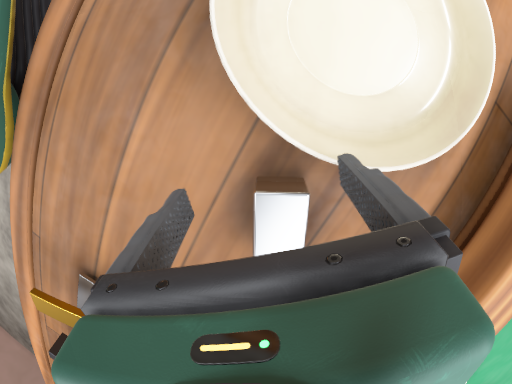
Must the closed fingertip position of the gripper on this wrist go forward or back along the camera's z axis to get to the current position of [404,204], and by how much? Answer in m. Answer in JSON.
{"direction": "back", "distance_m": 0.088}

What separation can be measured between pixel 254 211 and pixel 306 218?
1.85 inches

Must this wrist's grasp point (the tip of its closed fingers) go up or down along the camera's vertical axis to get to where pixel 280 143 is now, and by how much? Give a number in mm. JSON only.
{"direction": "up", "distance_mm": 45}

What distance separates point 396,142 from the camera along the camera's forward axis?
0.699ft

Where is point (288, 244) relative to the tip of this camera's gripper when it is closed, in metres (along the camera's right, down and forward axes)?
(0.026, 0.053, 0.055)

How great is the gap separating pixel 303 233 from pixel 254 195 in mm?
58

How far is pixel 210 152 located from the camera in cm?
26.5

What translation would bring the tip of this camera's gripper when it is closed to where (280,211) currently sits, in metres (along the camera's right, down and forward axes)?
(0.017, 0.021, 0.043)

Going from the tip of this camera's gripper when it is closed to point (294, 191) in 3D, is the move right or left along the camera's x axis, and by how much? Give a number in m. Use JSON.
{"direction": "right", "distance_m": 0.029}

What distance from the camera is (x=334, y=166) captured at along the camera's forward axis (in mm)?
263

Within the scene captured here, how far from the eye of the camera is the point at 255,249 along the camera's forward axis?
0.244 metres

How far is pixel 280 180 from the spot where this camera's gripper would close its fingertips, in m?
0.072

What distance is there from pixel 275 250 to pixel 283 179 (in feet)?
0.229

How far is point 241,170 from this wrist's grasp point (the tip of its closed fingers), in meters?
0.089

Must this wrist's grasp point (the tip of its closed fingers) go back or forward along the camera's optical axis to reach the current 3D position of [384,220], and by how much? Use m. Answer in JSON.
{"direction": "back", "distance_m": 0.082}

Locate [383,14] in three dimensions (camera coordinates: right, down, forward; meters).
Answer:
(0.127, -0.177, 0.197)

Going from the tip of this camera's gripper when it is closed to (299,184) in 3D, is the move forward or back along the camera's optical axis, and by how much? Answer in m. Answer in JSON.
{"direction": "forward", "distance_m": 0.058}

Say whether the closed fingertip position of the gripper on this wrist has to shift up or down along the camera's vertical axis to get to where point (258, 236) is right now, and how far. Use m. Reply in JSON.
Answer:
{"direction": "down", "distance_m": 0.045}

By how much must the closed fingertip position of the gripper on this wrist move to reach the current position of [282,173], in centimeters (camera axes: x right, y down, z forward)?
(2.3, -1.5, 8.3)

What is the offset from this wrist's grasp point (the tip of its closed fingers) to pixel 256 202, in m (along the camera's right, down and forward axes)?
(-0.004, 0.013, 0.042)
